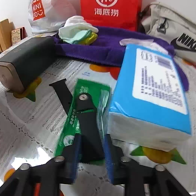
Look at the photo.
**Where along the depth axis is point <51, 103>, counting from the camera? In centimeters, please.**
16.4

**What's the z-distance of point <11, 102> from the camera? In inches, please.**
6.3

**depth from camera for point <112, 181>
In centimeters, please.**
5.8

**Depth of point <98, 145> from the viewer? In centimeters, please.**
10.6

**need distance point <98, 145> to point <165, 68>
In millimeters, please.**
132

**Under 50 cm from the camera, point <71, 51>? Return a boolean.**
True

